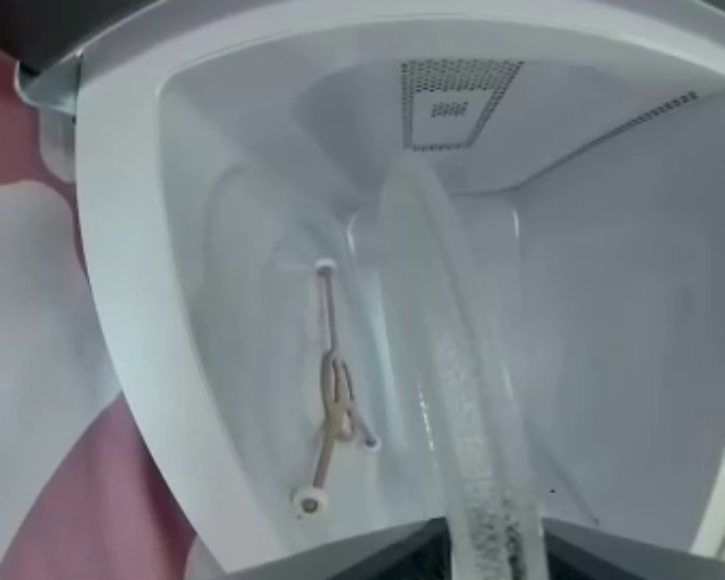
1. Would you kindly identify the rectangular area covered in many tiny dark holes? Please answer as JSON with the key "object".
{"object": "perforated vent panel"}
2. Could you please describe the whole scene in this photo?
The camera looks into the open, pale interior of what appears to be a microwave, with a perforated vent panel on one wall. A tan, branching support with small white wheels sits inside, and a translucent gripper finger reaches in from the bottom of the view. Pink and white surfaces are visible outside on the left.
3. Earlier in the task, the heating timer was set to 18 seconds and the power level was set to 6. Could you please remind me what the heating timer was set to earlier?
The heating timer was set to 18 seconds.
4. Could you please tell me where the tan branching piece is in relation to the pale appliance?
The tan branching piece is inside the pale appliance.
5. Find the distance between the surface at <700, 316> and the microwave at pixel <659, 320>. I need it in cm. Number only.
2.9
